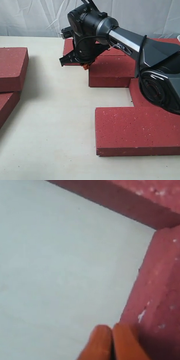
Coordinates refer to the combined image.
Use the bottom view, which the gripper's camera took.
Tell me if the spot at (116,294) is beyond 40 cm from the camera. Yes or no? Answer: no
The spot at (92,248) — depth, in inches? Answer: About 6.4 in.
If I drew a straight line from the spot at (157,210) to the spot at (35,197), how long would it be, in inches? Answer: 2.7 in or so.
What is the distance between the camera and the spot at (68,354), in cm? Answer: It's 16.5 cm away.
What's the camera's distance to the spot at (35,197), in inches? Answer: Estimated at 6.3 in.
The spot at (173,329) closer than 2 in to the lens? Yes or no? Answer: no
